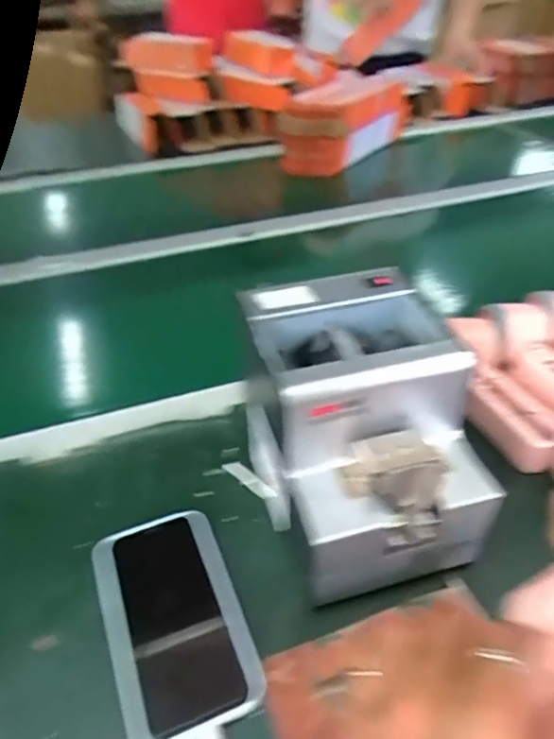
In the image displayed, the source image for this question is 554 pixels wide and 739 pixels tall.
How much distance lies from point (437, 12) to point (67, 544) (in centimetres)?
143.9

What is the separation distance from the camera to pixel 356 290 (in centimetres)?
39.7

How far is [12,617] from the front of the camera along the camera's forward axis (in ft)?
1.199

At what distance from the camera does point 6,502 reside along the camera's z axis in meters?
0.407

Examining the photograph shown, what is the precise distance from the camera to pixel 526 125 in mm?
1202

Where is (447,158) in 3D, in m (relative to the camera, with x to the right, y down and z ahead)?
(0.378, -0.469, 1.236)

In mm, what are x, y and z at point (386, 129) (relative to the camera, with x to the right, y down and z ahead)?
(212, -465, 1080)

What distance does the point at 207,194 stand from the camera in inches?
44.41

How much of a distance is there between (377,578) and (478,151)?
1132mm

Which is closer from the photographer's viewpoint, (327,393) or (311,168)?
(327,393)

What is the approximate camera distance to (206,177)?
110.1 cm

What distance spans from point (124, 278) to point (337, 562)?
54.6 cm

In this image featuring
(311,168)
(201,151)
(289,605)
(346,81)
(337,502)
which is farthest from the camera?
(346,81)

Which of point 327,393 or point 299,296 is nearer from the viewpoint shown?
point 327,393

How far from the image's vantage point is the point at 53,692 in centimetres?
34.0

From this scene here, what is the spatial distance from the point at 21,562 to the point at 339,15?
1.428 m

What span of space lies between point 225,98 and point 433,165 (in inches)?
18.61

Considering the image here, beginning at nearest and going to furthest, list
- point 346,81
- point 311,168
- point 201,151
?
point 311,168 → point 201,151 → point 346,81

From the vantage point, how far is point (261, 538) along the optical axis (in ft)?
1.353

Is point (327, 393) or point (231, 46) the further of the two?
point (231, 46)

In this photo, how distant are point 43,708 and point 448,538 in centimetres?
26.6

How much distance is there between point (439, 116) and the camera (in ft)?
3.856

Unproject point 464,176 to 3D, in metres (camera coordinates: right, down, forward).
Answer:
(0.431, -0.444, 1.279)
